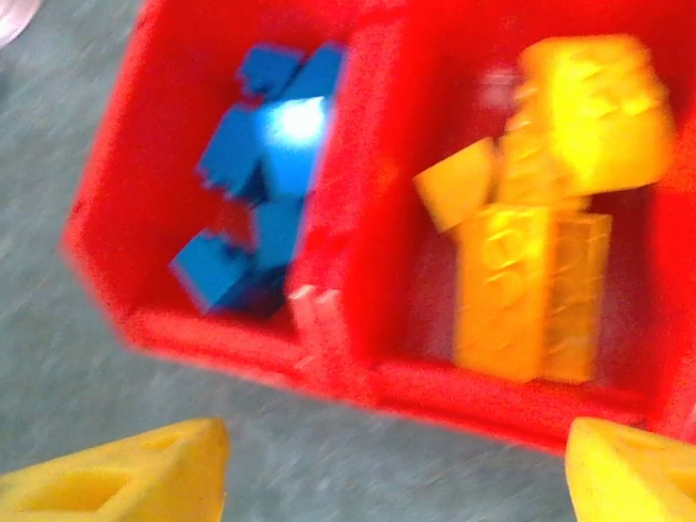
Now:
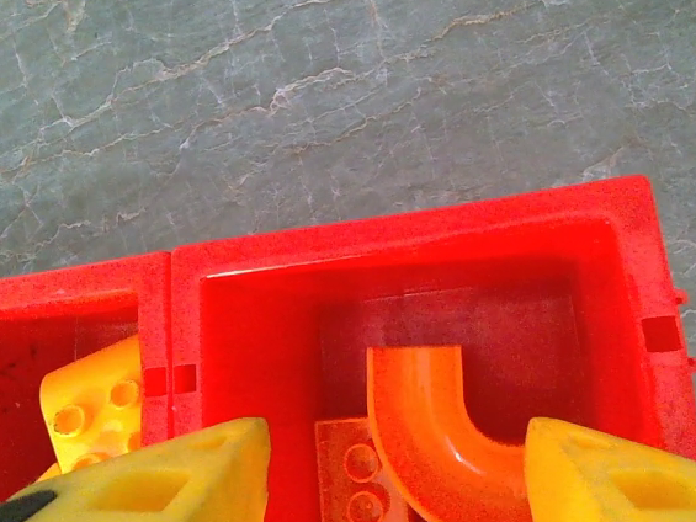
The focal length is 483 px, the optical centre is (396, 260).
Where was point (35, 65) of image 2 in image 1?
out of view
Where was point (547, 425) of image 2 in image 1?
on the gripper
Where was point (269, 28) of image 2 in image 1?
out of view
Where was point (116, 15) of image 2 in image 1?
out of view
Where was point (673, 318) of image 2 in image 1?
out of view
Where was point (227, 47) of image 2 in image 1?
out of view
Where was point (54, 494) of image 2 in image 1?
on the gripper
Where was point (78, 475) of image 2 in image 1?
on the gripper
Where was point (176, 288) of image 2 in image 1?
out of view
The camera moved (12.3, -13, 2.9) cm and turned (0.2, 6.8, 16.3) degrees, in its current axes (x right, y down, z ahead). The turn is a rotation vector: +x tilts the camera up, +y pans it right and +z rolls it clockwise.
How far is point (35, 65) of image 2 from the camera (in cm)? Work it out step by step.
In image 1: out of view, so can't triangulate
Depth by eye ~ 26.1 cm
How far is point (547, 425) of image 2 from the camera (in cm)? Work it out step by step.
In image 1: it moves with the camera, so can't triangulate
Depth by eye ~ 8.4 cm
